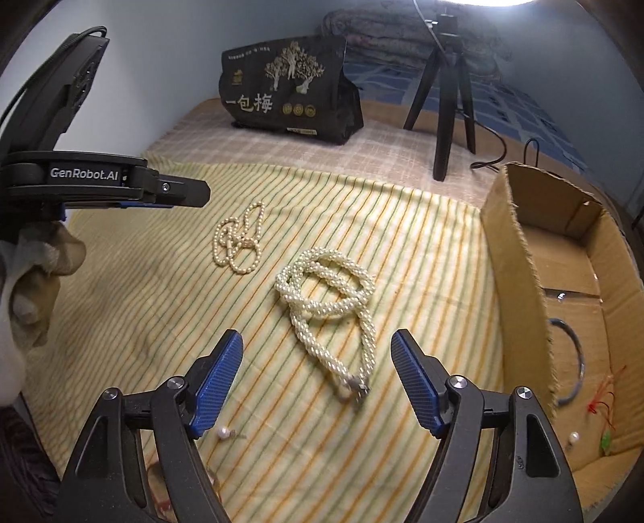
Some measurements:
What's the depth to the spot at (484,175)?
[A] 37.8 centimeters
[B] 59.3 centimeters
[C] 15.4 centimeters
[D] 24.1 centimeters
D
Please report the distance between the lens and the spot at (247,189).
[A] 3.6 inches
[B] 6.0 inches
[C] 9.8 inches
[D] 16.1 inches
C
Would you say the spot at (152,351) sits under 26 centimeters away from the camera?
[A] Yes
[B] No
A
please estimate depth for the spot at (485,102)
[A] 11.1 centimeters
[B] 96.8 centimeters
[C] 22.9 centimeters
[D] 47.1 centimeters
D
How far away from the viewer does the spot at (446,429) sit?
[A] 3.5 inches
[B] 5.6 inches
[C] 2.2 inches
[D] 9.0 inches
C
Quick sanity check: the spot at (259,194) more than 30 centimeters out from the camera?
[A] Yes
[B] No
B
